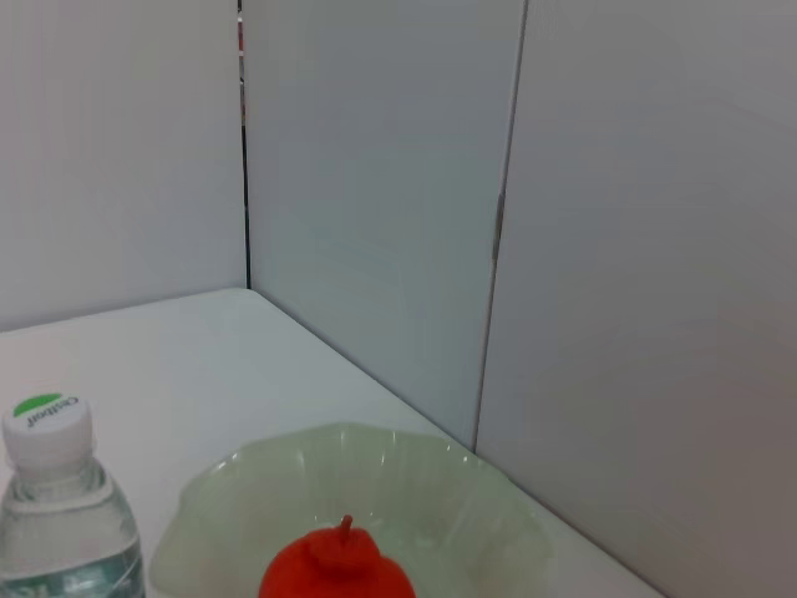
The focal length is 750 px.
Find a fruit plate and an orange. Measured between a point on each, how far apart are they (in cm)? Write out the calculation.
Fruit plate: at (411, 487), depth ≈ 51.2 cm
Orange: at (338, 567), depth ≈ 38.8 cm
Difference in the image plane ≈ 3.9 cm
Depth difference = 51.2 - 38.8 = 12.4 cm
Distance = √(difference in the image plane² + depth difference²) = √(3.9² + 12.4²) = 13.0 cm
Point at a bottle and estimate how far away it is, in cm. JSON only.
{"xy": [56, 511], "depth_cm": 30.8}
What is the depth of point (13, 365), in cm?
69.1
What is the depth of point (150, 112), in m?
0.76
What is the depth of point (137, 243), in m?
0.80
